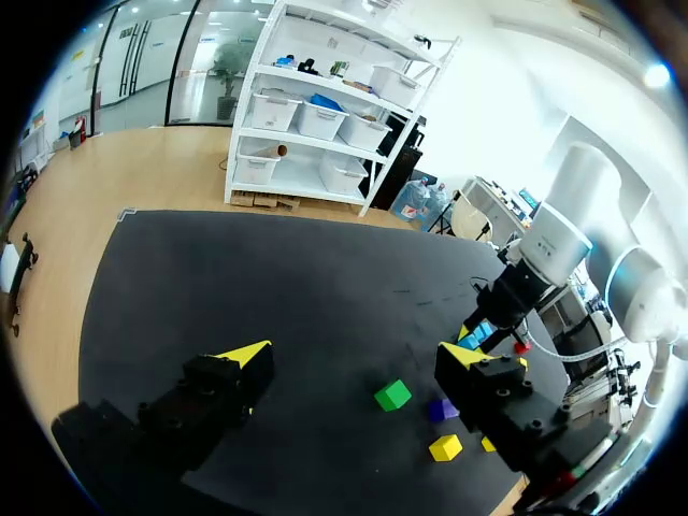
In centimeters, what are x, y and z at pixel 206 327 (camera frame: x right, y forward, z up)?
(-18.3, 23.0, -8.0)

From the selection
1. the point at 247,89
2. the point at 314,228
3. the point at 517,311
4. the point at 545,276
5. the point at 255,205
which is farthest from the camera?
the point at 255,205

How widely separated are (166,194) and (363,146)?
1.490 meters

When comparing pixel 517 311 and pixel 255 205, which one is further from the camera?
pixel 255 205

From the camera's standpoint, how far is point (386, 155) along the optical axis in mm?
1602

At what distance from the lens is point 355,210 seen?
1.943 meters

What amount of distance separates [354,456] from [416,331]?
231 millimetres

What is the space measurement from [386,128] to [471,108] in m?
1.555

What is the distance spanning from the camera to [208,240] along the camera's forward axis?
30.9 cm

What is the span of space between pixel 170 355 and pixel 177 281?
0.353 ft

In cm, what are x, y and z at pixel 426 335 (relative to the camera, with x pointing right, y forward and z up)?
(12.7, 37.0, -12.8)

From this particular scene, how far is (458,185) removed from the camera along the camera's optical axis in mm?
2735

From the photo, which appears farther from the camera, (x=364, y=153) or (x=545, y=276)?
(x=364, y=153)

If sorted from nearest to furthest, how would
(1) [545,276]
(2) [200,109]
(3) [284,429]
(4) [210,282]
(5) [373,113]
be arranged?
(3) [284,429]
(1) [545,276]
(4) [210,282]
(5) [373,113]
(2) [200,109]

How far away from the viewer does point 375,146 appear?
145.8 cm

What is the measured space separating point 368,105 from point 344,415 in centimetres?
199.6

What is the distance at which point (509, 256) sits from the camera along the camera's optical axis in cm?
28.9

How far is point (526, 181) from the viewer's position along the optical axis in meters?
2.691

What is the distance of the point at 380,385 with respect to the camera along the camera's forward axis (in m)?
0.277

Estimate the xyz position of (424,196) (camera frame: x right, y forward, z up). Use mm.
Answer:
(651, 1976, 620)

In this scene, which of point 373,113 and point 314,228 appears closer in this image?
point 314,228

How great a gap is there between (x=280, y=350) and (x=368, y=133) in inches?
58.30

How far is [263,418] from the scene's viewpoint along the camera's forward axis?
192 millimetres
